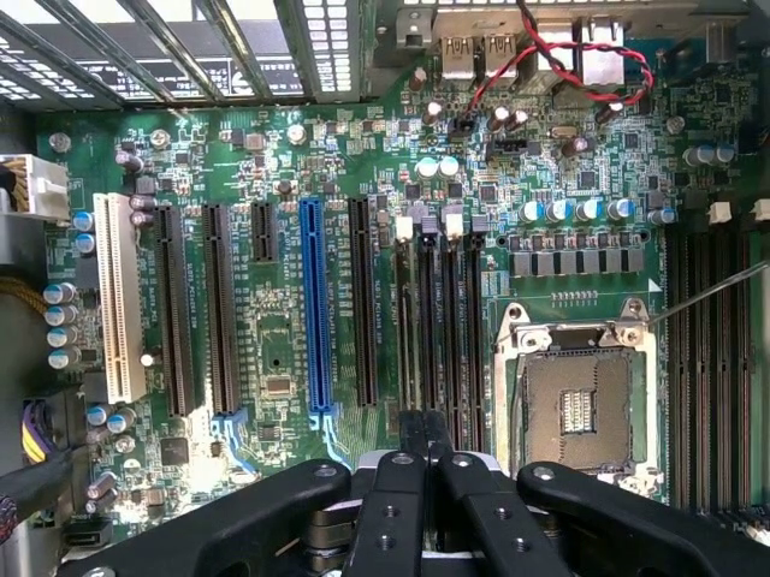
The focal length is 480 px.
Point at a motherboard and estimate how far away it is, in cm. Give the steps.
Location: (297, 275)
Opposite edges: (50, 312), (669, 270)
Span in pixels = √((669 − 50)² + (312 − 270)²) = 620 px
Real span ≈ 27.4 cm
Depth = focal length × real span / span in pixels = 480 × 27.4 / 620 = 21.2 cm
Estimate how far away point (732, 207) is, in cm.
21.5
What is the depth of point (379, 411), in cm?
21.4
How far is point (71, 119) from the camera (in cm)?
20.1
